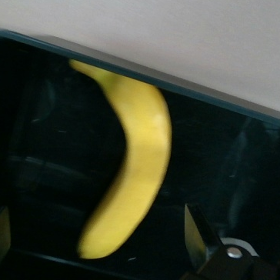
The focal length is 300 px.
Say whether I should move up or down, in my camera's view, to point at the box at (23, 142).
up
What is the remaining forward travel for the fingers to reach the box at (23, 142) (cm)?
about 11 cm
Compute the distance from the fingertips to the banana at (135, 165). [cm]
about 9 cm
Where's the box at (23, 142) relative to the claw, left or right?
left
